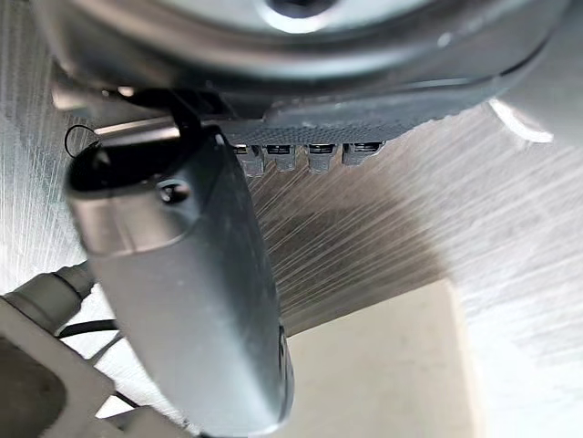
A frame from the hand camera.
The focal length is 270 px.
pixel (194, 167) vs pixel (464, 229) nearer = pixel (194, 167)
straight-line distance pixel (194, 167) to pixel (223, 297) (centimetres) = 2.5
d(pixel (475, 127), pixel (279, 342)) (centimetres) = 69.4
pixel (475, 127) camera range (centimetres) = 60.2
